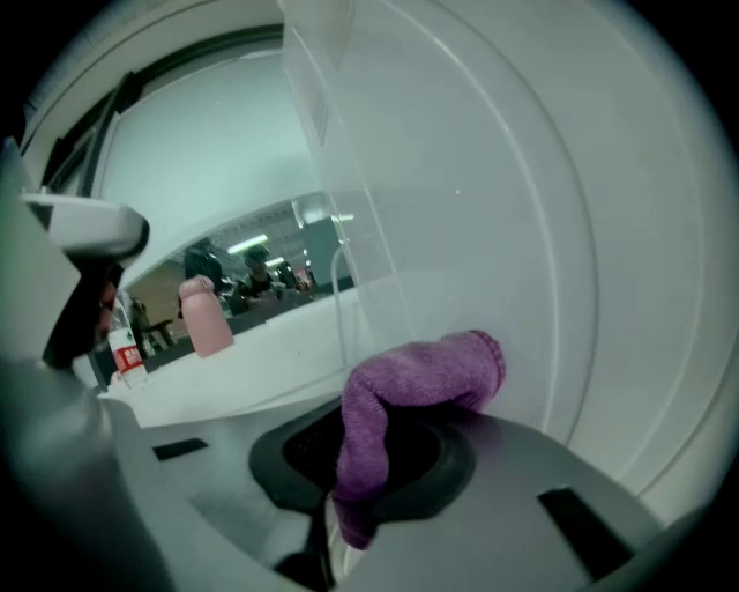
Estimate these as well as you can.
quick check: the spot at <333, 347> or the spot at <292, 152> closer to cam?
Looks like the spot at <333, 347>.
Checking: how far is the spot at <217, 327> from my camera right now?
25.2 centimeters, roughly.
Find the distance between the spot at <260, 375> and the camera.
Roughly 22.9 centimeters from the viewpoint.
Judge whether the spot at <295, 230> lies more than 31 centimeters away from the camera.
Yes
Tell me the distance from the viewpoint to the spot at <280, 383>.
Looks like 23.8 centimeters.
